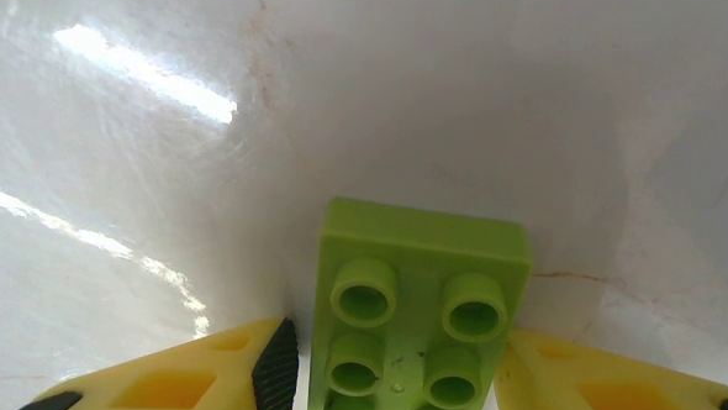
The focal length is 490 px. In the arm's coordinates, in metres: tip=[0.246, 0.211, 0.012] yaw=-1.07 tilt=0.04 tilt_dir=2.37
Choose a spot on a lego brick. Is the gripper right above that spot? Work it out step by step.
Lego brick: at (413, 331)
Where the gripper would land: (399, 342)
Error right in the image ≈ 0.002 m
Error up in the image ≈ 0.014 m
Image right, in the arm's axes = (cos(yaw), sin(yaw)) = (cos(-1.07), sin(-1.07)) = (0.480, -0.877)
Image up, in the arm's axes = (-sin(yaw), cos(yaw)) = (0.877, 0.480)
Move = error right × image right + error up × image up = 0.002 × (0.480, -0.877) + 0.014 × (0.877, 0.480) = (0.013, 0.005) m
Goal = tip + move = (0.246, 0.211) + (0.013, 0.005) = (0.259, 0.216) m
Length of the move = √(0.013² + 0.005²) = 0.014 m
Lined up (within 0.02 m)? 0.014 < 0.02, so yes
